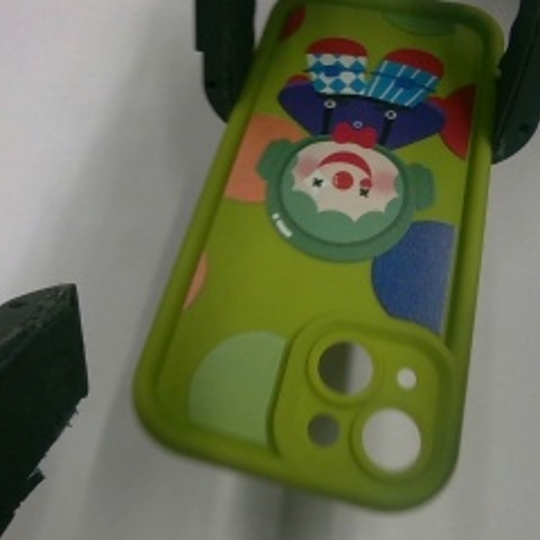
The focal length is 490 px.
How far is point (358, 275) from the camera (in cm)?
12.2
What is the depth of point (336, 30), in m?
0.15
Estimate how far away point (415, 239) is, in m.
0.12
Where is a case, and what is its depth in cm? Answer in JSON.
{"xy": [331, 259], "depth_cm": 12.4}
